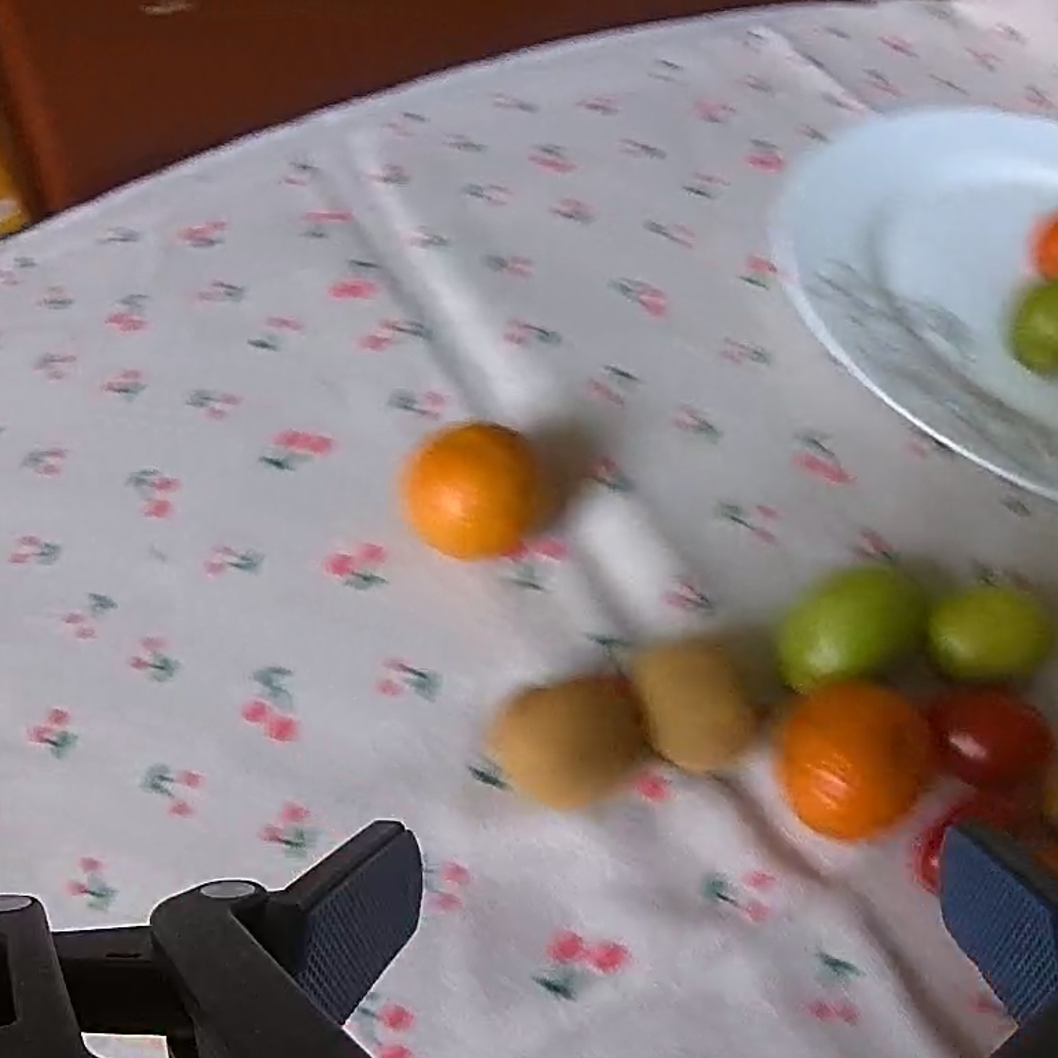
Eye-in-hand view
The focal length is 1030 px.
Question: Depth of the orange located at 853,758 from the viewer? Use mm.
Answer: about 195mm

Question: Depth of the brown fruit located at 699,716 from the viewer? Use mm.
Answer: about 206mm

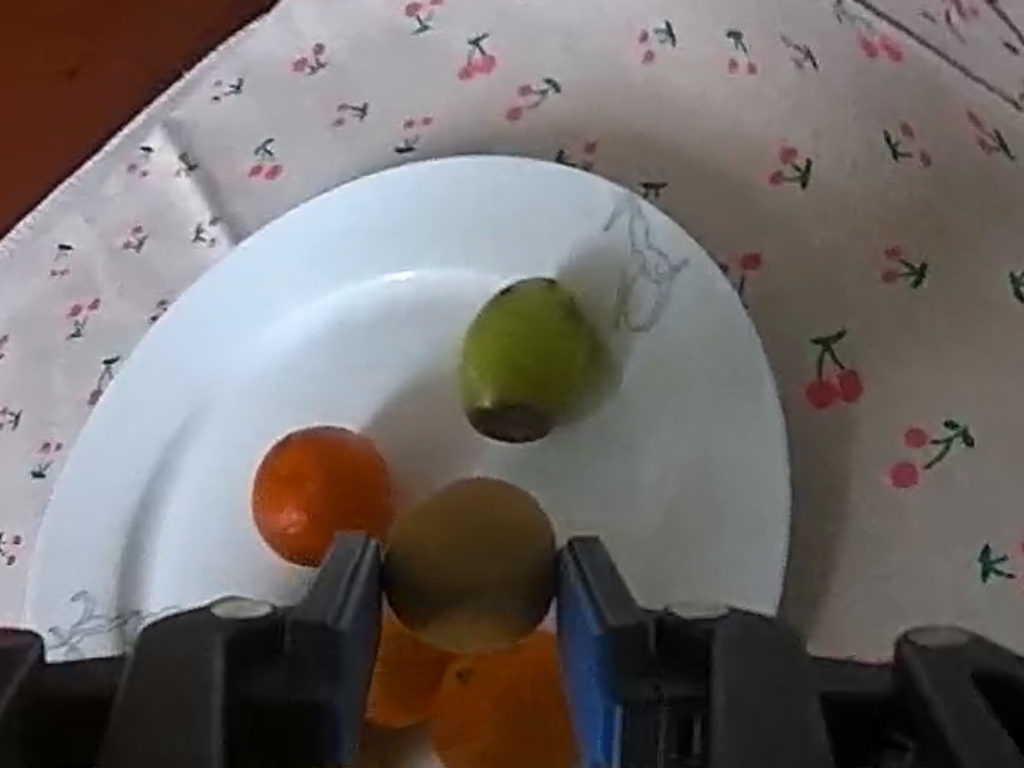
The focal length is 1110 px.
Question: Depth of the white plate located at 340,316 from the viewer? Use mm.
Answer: about 295mm

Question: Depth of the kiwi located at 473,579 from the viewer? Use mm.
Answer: about 139mm

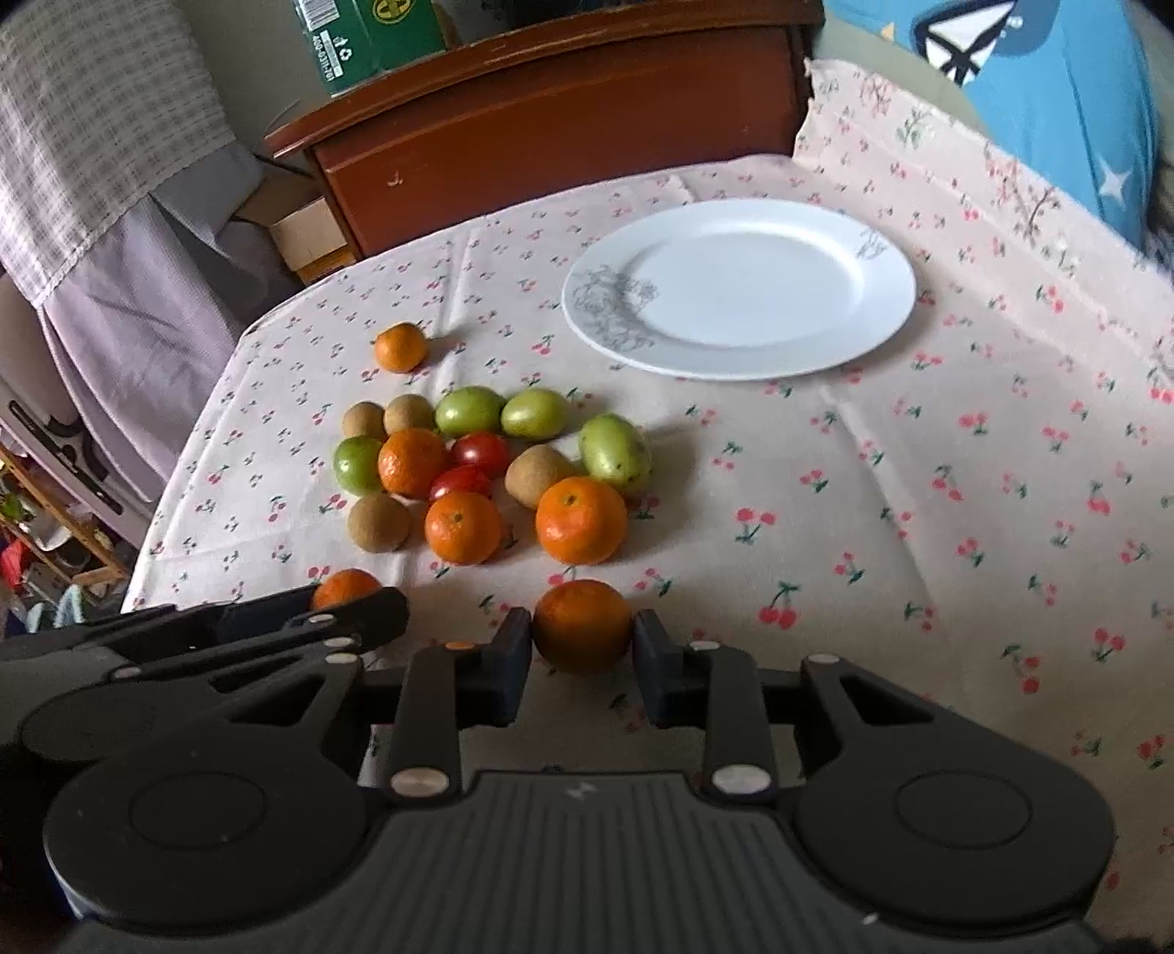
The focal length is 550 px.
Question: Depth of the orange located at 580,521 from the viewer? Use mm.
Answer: about 187mm

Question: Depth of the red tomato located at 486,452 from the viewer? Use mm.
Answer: about 238mm

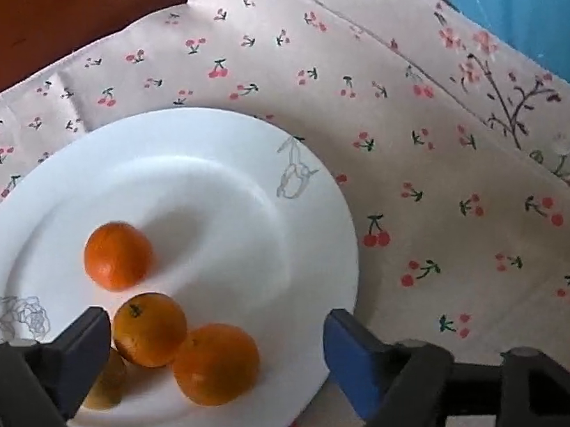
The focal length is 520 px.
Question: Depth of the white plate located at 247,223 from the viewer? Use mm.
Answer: about 245mm

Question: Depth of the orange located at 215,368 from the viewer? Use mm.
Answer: about 180mm

